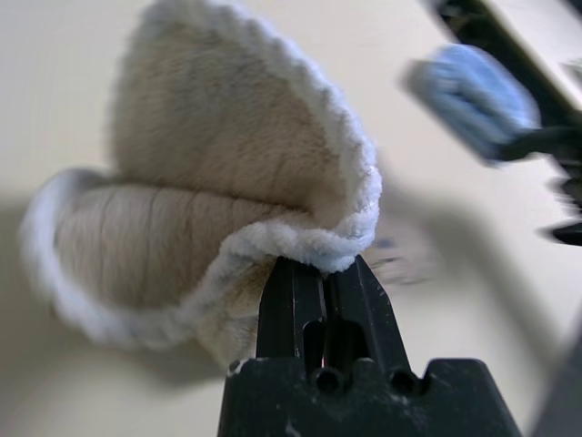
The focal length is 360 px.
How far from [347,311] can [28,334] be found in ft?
0.477

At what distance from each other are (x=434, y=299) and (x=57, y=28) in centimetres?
32.6

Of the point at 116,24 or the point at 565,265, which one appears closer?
the point at 116,24

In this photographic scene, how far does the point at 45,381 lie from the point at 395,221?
250mm

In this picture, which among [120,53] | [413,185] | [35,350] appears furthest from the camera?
[413,185]

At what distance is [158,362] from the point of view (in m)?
0.170

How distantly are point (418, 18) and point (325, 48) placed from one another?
0.870 feet

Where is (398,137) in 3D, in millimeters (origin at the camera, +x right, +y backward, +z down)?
(109, -367, -85)

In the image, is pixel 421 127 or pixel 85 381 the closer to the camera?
pixel 85 381

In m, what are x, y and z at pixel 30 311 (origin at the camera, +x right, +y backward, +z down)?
(-0.114, -0.157, 0.040)

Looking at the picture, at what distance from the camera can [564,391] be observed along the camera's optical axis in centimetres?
29.6

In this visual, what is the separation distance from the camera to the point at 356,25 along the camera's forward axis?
439 millimetres

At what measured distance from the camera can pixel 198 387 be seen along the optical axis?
6.83 inches

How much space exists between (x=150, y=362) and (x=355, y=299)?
0.125 m

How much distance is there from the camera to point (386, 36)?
0.463 m

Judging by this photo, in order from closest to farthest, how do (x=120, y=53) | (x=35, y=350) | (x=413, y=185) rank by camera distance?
(x=35, y=350) < (x=120, y=53) < (x=413, y=185)

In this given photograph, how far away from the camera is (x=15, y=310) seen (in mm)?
154

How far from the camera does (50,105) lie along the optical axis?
8.12 inches

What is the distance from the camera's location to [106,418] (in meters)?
0.152

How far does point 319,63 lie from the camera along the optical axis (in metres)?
0.360

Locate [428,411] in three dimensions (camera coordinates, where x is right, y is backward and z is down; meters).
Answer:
(0.022, -0.056, 0.030)

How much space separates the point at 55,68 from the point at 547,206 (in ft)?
1.764
